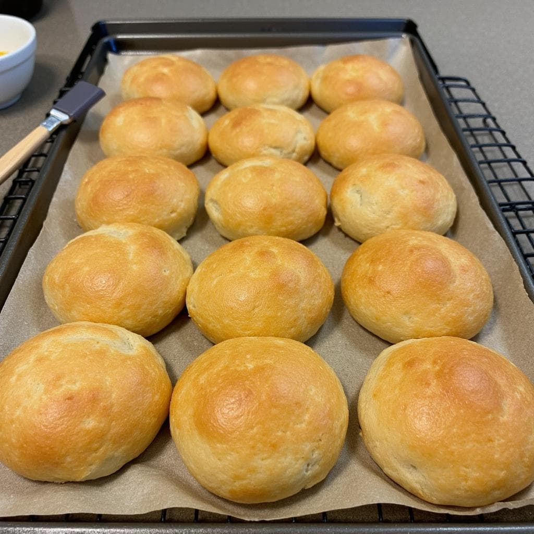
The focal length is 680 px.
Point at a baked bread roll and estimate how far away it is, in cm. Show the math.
Position in the image: (258, 419)
Edges: (171, 424), (348, 413)
Span in the image = √((348 - 171)² + (424 - 413)²) = 177 px
Actual span ≈ 9.0 cm
Distance = focal length · actual span / span in the image = 680 · 9.0 / 177 = 34.6 cm
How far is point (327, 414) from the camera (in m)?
0.35
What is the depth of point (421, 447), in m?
0.34
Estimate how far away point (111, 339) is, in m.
0.38
